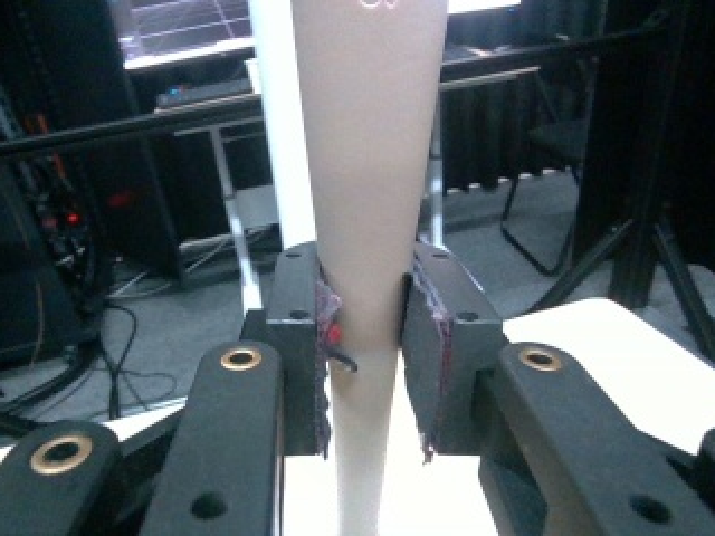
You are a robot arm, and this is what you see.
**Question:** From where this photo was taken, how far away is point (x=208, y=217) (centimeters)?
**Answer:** Estimated at 210.0 centimeters.

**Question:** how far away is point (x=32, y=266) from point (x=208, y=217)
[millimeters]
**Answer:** Just about 864 millimeters.

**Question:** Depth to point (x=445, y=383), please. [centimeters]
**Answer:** That's 8.1 centimeters.

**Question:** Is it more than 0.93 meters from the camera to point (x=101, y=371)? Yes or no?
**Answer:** yes

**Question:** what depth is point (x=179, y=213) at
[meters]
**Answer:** Approximately 2.053 meters.

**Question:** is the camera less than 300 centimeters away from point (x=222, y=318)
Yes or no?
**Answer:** yes

